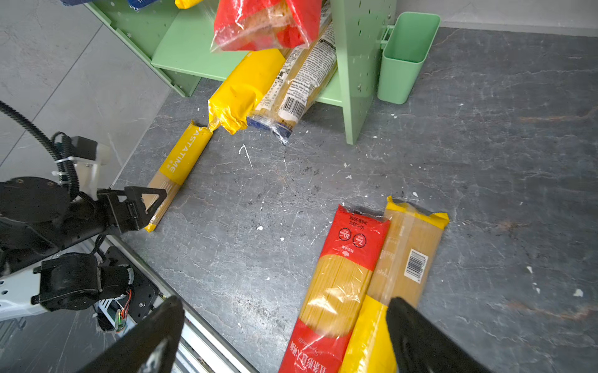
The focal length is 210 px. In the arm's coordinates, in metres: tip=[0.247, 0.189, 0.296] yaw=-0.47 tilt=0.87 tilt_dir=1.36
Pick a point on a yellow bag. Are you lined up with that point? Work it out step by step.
Yellow bag: pixel (244, 88)
Going straight down, the gripper lands at: (336, 283)
Error right in the picture ≈ -0.109 m
Error up in the picture ≈ 0.260 m
Picture right, in the arm's axes = (cos(yaw), sin(yaw)) = (cos(-0.47), sin(-0.47)) = (0.892, -0.453)
Picture up, in the arm's axes = (-sin(yaw), cos(yaw)) = (0.453, 0.892)
Move = error right × picture right + error up × picture up = -0.109 × (0.892, -0.453) + 0.260 × (0.453, 0.892) = (0.021, 0.281) m
New position = tip + move = (0.247, 0.189) + (0.021, 0.281) = (0.268, 0.470) m
Length of the move = √(0.021² + 0.281²) = 0.282 m
Lined up (within 0.02 m)? 0.282 ≥ 0.02, so no
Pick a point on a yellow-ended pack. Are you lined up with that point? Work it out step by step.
Yellow-ended pack: pixel (403, 264)
Going straight down, the gripper lands at: (336, 283)
Error right in the picture ≈ 0.097 m
Error up in the picture ≈ 0.026 m
Picture right, in the arm's axes = (cos(yaw), sin(yaw)) = (cos(-0.47), sin(-0.47)) = (0.892, -0.453)
Picture up, in the arm's axes = (-sin(yaw), cos(yaw)) = (0.453, 0.892)
Move = error right × picture right + error up × picture up = 0.097 × (0.892, -0.453) + 0.026 × (0.453, 0.892) = (0.098, -0.021) m
New position = tip + move = (0.247, 0.189) + (0.098, -0.021) = (0.345, 0.168) m
Length of the move = √(0.098² + (-0.021)²) = 0.100 m
Lined up (within 0.02 m)? 0.100 ≥ 0.02, so no
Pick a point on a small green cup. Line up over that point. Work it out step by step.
Small green cup: pixel (416, 26)
Going straight down, the gripper lands at: (336, 283)
Error right in the picture ≈ 0.163 m
Error up in the picture ≈ 0.373 m
Picture right, in the arm's axes = (cos(yaw), sin(yaw)) = (cos(-0.47), sin(-0.47)) = (0.892, -0.453)
Picture up, in the arm's axes = (-sin(yaw), cos(yaw)) = (0.453, 0.892)
Move = error right × picture right + error up × picture up = 0.163 × (0.892, -0.453) + 0.373 × (0.453, 0.892) = (0.314, 0.259) m
New position = tip + move = (0.247, 0.189) + (0.314, 0.259) = (0.561, 0.448) m
Length of the move = √(0.314² + 0.259²) = 0.407 m
Lined up before the move (within 0.02 m)? 0.407 ≥ 0.02, so no
